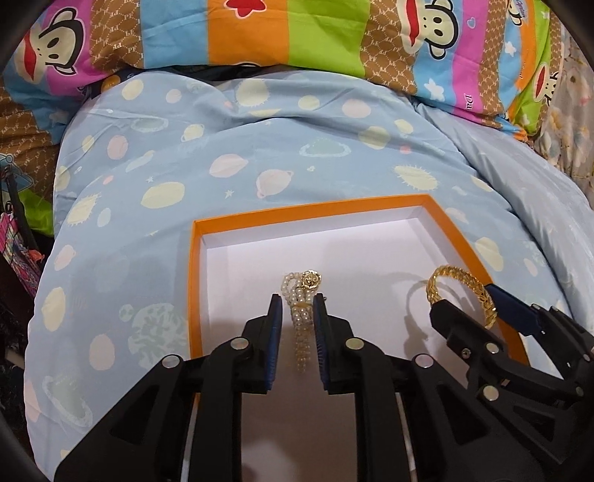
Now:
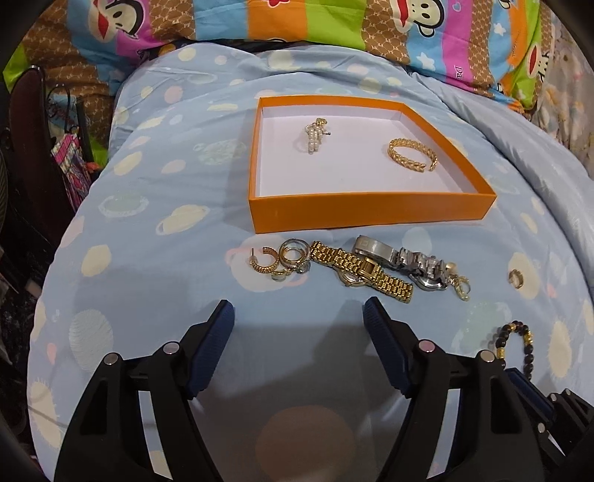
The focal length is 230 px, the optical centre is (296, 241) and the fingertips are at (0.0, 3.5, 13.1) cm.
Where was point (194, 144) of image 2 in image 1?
[120, 304]
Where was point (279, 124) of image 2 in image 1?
[237, 254]
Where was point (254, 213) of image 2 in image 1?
out of view
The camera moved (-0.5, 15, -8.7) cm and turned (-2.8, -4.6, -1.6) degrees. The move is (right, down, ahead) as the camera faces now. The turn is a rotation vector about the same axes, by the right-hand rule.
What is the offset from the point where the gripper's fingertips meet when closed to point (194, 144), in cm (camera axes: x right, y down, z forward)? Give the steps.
Same point in image 1: (120, 304)
Lens distortion: too large to triangulate
Depth by eye ≈ 23.5 cm
Right of the camera ≈ -12.1 cm
Down from the camera ≈ -11.5 cm
From the fingertips = (right, down, depth) − fingertips = (-12.1, -11.5, 23.5) − (0.0, 3.5, 13.1) = (-12.1, -15.0, 10.4) cm
Is that point where the fingertips would close? no
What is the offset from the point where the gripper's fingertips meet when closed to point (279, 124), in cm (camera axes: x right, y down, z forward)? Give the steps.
Same point in image 1: (237, 254)
Lens distortion: too large to triangulate
Depth by eye ≈ 25.7 cm
Right of the camera ≈ -2.1 cm
Down from the camera ≈ -14.4 cm
From the fingertips = (right, down, depth) − fingertips = (-2.1, -14.4, 25.7) − (0.0, 3.5, 13.1) = (-2.1, -17.9, 12.6) cm
Is that point where the fingertips would close? no
